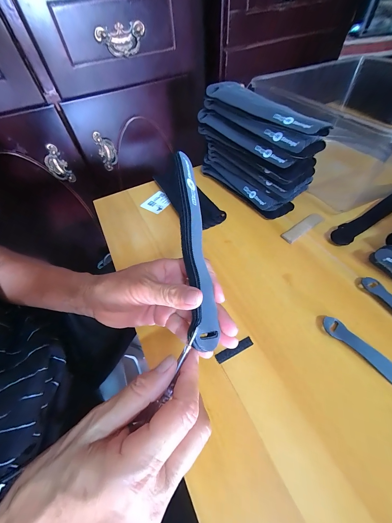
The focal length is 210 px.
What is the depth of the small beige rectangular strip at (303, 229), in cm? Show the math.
Endpoints: (284, 240), (319, 215)
Physical size ≈ 7.3 cm
Size in pixels = sqrt((319 - 284)^2 + (240 - 215)^2) = 43 px
Depth = focal length * physical size / size in pixels = 210 * 7.3 / 43 = 35.7 cm
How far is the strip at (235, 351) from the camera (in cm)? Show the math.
Endpoints: (216, 360), (251, 340)
Physical size ≈ 4.7 cm
Size in pixels = sqrt((251 - 216)^2 + (360 - 340)^2) = 40 px
Depth = focal length * physical size / size in pixels = 210 * 4.7 / 40 = 24.7 cm
